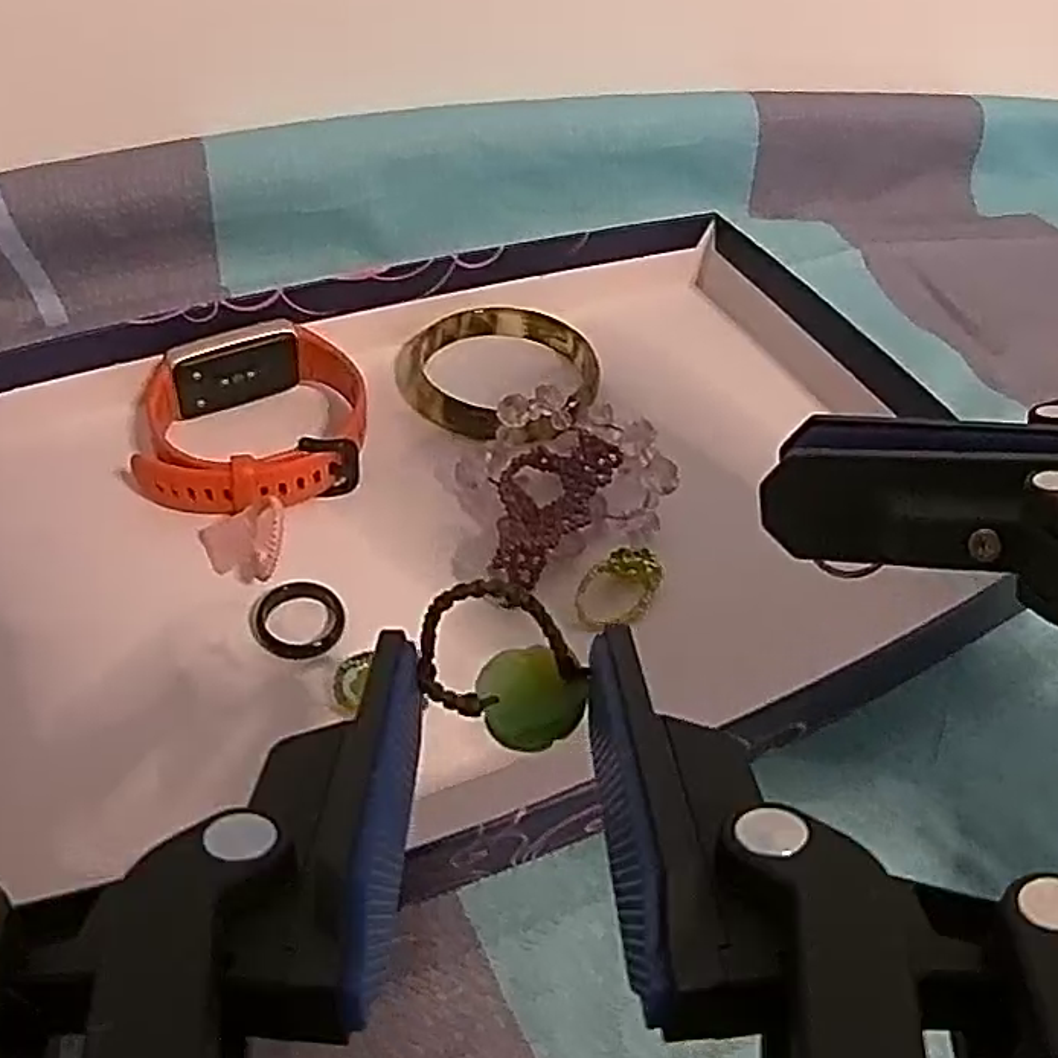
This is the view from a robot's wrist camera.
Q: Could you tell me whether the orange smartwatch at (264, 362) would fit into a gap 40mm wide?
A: No.
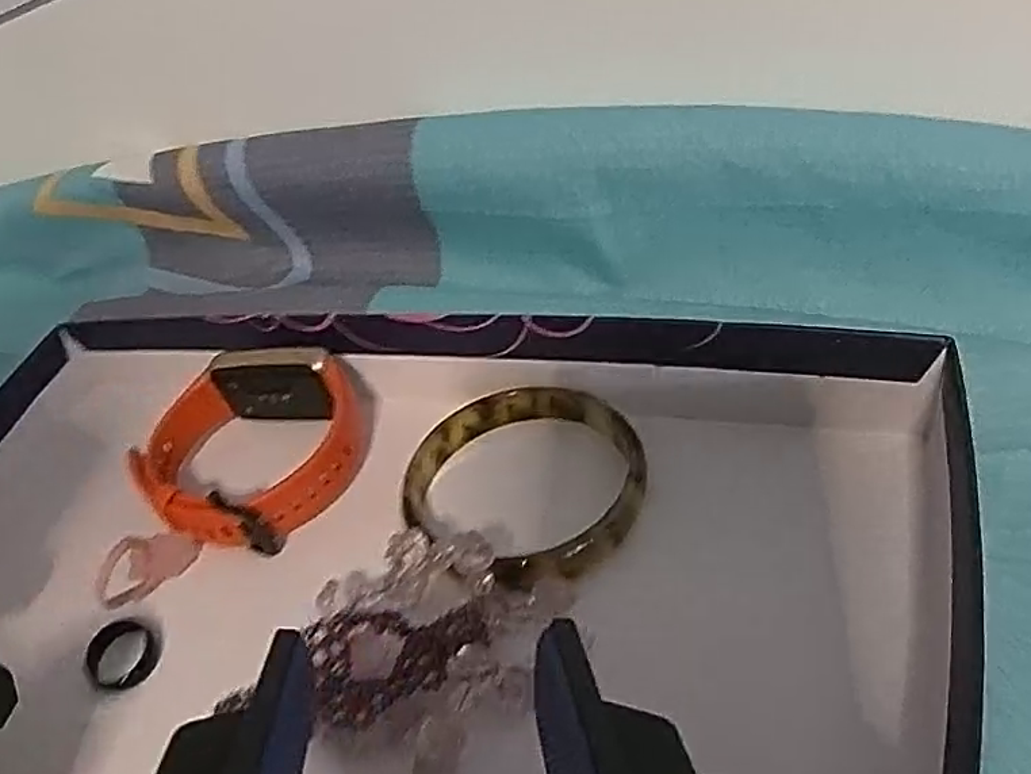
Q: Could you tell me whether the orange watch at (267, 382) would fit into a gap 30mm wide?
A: No.
